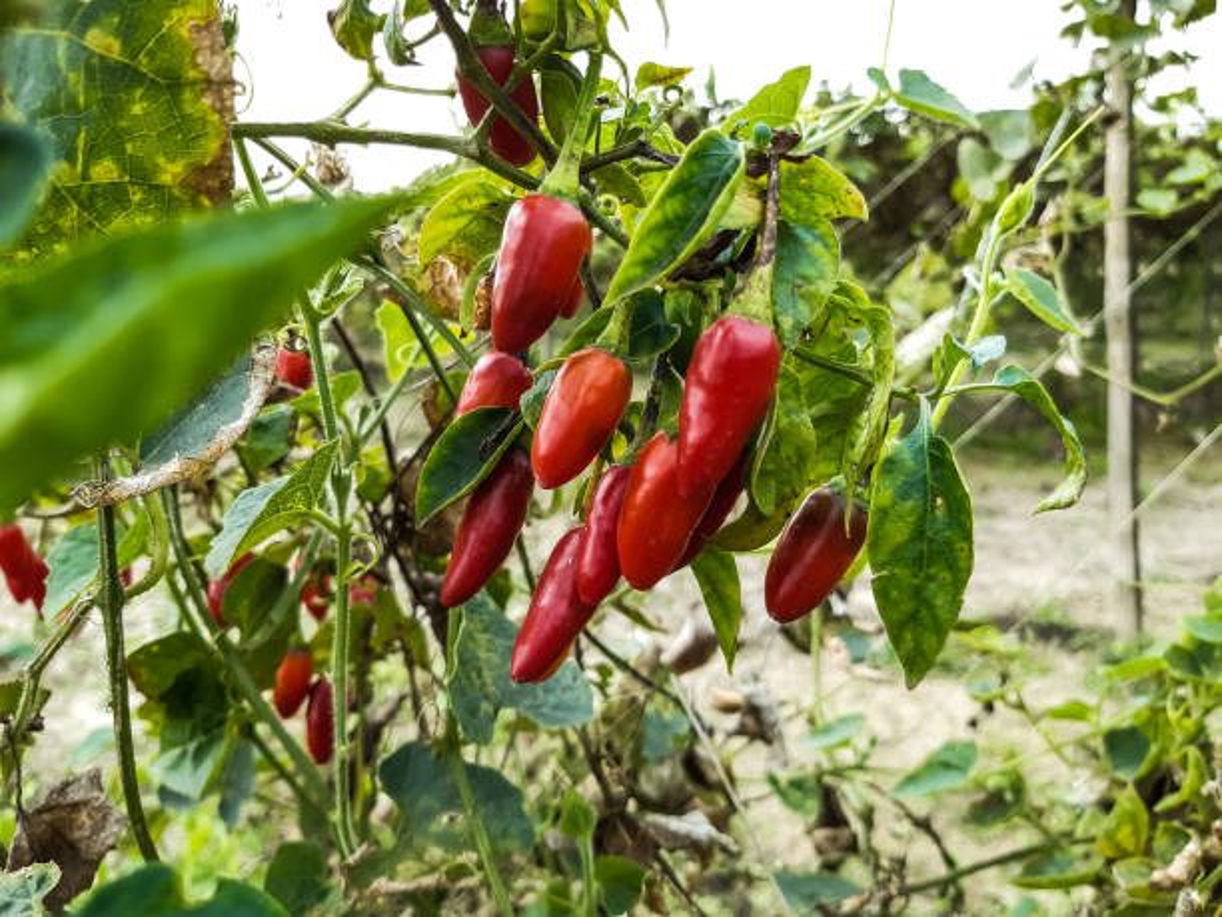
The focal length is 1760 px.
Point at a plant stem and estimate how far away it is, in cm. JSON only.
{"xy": [118, 670], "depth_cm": 59.5}
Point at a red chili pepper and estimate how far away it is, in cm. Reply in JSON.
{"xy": [723, 398], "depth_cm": 48.7}
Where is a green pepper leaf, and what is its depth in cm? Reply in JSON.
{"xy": [919, 546], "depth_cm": 52.9}
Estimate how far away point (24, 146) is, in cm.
32.1
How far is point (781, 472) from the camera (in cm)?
51.1
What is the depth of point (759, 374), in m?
0.49
